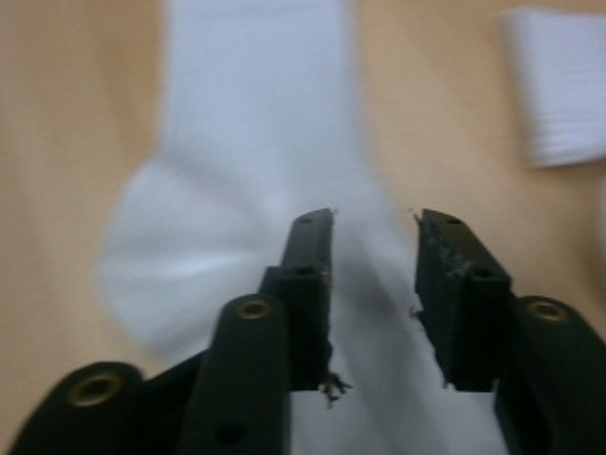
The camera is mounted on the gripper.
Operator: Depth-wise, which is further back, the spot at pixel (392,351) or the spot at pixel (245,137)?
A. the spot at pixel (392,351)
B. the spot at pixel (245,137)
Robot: B.
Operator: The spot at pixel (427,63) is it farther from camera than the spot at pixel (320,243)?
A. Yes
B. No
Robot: A.
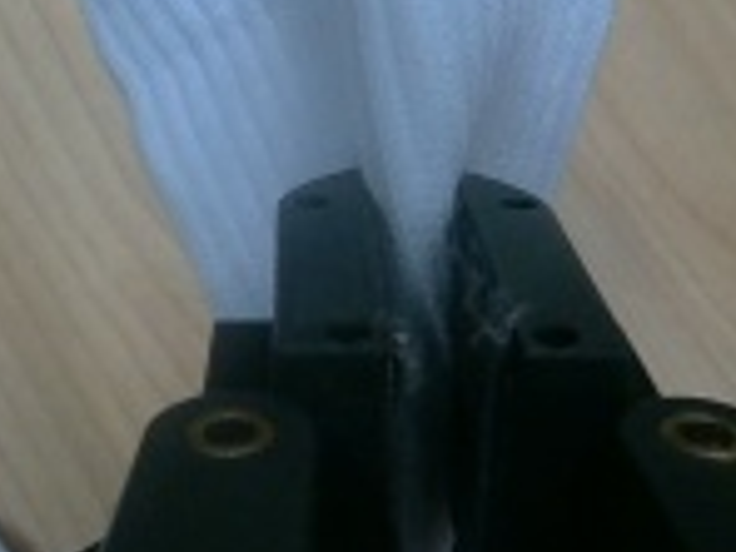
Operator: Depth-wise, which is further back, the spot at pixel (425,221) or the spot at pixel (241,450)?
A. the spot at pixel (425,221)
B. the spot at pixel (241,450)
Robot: A.
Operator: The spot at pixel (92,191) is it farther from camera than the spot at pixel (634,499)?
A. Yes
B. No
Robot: A.
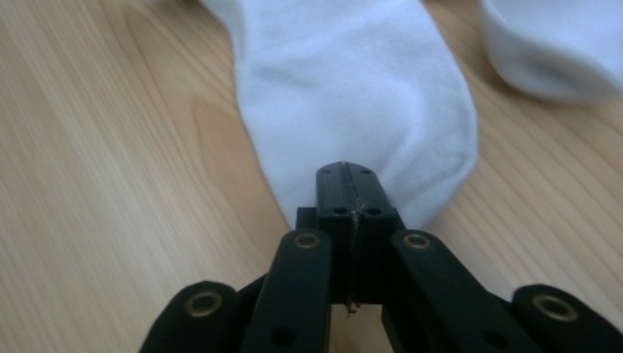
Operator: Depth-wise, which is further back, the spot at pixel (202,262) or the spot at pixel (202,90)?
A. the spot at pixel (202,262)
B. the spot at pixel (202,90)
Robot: B.
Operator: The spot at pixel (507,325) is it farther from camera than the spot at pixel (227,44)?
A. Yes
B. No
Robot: B.
